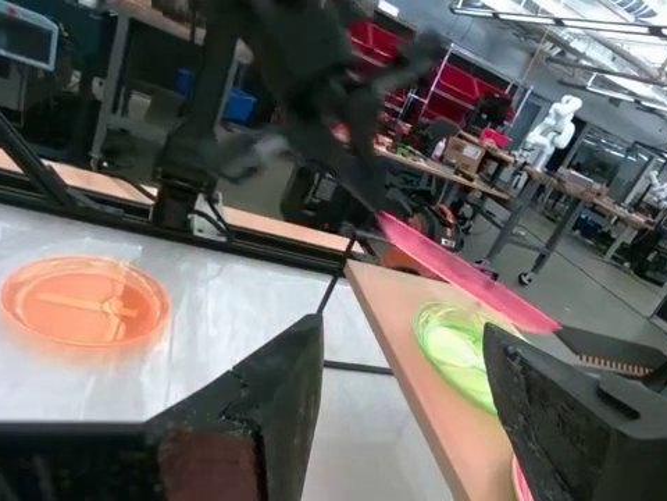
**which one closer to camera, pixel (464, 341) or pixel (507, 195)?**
pixel (464, 341)

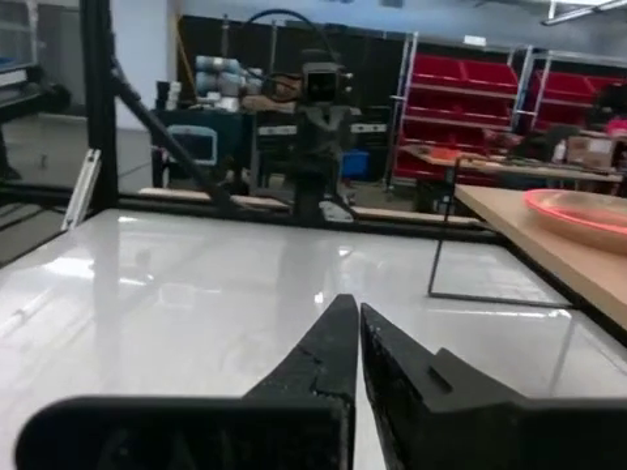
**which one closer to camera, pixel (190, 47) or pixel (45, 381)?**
pixel (45, 381)

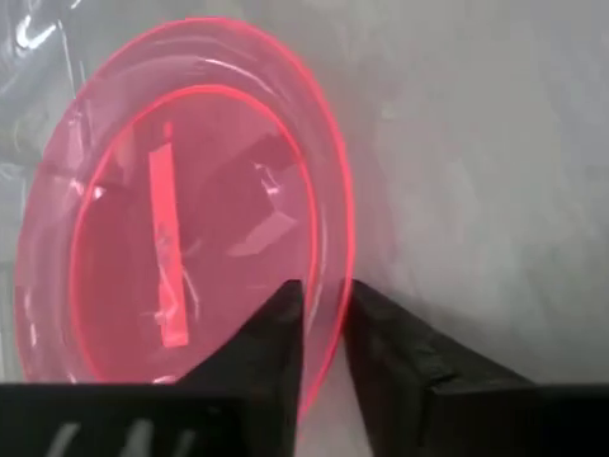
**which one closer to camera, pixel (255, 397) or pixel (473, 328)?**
pixel (255, 397)

